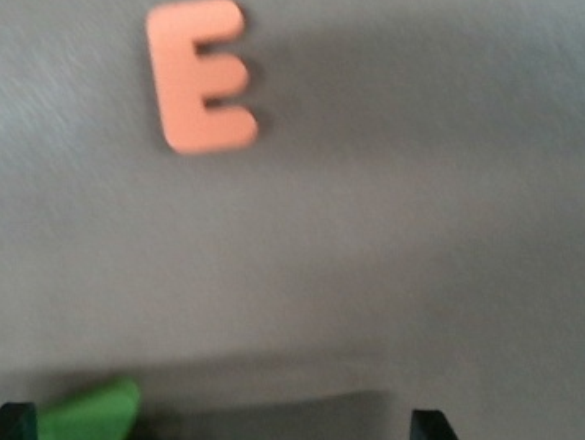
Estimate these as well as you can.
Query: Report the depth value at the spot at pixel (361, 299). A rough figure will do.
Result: around 16 cm
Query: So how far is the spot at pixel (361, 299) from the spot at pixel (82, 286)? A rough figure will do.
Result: around 7 cm
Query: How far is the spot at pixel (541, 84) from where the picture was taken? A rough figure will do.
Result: around 15 cm
